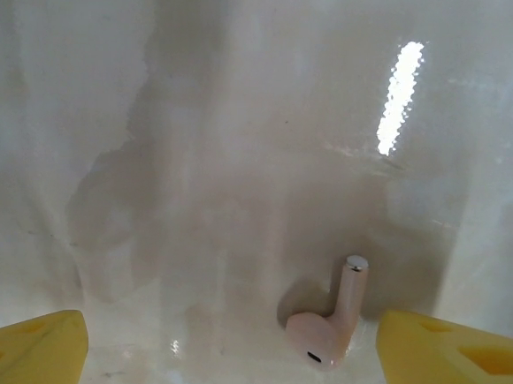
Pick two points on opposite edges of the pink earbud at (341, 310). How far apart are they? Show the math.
Actual span ≈ 2.6 cm
Endpoints: (301, 352), (366, 286)
Apparent span = sqrt((366 - 301)^2 + (352 - 286)^2) = 93 px
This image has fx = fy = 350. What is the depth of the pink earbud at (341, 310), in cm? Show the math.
Distance = focal length * actual span / apparent span = 350 * 2.6 / 93 = 9.8 cm
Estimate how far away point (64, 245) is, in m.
0.093
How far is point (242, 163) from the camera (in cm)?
8.2
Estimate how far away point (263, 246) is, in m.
0.090
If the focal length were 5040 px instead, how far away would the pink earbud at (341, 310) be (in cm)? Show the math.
Distance = focal length * actual span / apparent span = 5040 * 2.6 / 93 = 140.9 cm
